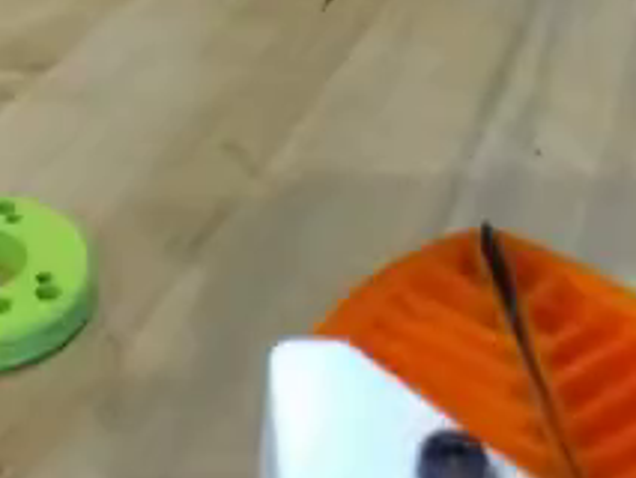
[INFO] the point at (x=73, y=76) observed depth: 564 millimeters
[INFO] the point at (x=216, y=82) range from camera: 573 millimeters
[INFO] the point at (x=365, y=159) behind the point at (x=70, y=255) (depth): 114 millimeters
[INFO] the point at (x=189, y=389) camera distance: 393 millimeters
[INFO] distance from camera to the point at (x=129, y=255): 450 millimeters
